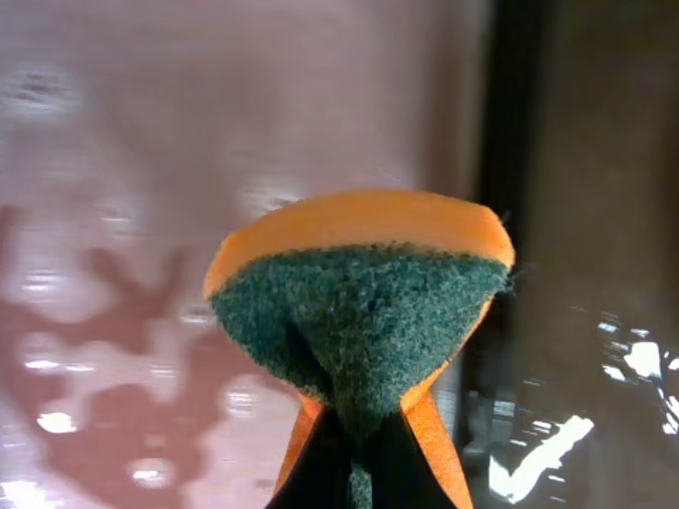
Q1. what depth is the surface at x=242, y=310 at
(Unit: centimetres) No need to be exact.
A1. 8 cm

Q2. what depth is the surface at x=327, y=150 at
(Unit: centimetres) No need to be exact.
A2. 16 cm

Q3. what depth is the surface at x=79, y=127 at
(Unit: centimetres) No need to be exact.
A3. 15 cm

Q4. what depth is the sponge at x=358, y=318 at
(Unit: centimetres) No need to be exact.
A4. 8 cm

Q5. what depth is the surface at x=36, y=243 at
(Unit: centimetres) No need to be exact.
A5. 16 cm

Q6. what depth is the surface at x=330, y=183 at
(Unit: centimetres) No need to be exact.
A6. 16 cm

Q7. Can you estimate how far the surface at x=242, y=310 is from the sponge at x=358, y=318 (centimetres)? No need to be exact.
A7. 2 cm

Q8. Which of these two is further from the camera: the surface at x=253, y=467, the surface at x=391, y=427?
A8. The surface at x=253, y=467

